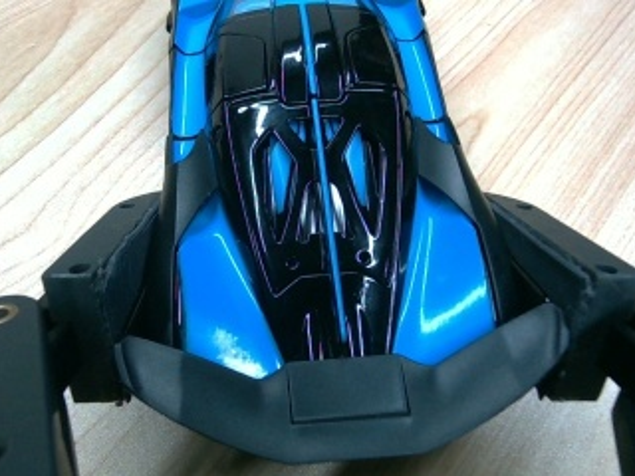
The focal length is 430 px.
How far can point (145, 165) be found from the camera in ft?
0.38

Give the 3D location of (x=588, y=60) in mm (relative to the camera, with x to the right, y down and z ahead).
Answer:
(88, -58, 144)

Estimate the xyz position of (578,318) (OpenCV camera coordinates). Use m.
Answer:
(0.042, 0.013, 0.071)

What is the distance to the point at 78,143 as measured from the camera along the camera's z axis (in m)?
0.12

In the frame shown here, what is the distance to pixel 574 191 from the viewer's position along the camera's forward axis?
0.401 feet

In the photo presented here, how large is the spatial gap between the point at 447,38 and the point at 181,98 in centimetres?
9.6

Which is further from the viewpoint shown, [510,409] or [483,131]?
[483,131]

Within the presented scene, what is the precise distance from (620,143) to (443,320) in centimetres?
9.7

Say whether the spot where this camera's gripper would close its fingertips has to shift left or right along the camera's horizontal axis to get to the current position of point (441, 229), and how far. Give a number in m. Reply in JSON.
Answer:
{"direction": "right", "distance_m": 0.024}

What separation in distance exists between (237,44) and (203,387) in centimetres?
7.1

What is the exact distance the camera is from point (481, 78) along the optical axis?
0.14 meters

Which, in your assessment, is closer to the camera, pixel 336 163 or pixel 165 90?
pixel 336 163

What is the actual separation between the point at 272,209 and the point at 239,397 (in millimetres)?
34

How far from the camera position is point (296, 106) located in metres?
0.09

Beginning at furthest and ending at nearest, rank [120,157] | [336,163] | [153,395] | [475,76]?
[475,76], [120,157], [336,163], [153,395]

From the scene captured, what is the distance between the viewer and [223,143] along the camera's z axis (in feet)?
0.28

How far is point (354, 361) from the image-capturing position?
0.06 m

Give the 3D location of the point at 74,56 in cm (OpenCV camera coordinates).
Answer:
(-7.7, -5.8, 13.2)

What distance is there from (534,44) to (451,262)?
107mm

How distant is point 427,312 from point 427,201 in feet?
0.07

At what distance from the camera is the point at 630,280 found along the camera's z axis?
0.226 ft

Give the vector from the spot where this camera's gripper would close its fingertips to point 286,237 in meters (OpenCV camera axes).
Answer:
(-0.004, 0.004, -0.030)

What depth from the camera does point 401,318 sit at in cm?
7.4

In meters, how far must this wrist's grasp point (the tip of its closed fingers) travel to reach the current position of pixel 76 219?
0.06

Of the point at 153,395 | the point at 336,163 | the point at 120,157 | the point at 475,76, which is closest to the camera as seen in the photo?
the point at 153,395

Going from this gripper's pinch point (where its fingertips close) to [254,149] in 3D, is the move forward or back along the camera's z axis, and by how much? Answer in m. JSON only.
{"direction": "back", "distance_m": 0.025}

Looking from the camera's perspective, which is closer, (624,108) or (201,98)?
(201,98)
